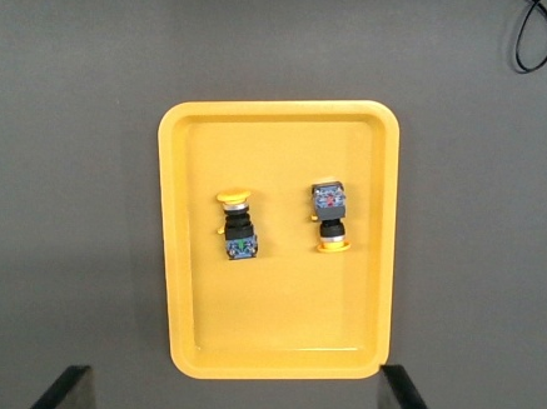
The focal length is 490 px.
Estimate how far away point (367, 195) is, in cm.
57.5
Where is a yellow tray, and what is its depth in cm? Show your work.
Location: (289, 313)
Edges: (279, 101), (279, 377)
Size in the image = 377 - 101 = 276 px
True size ≈ 33.4 cm
Depth = focal length · true size / size in the image = 490 · 33.4 / 276 = 59.3 cm
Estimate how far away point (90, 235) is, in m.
0.595
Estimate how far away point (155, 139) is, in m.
0.569
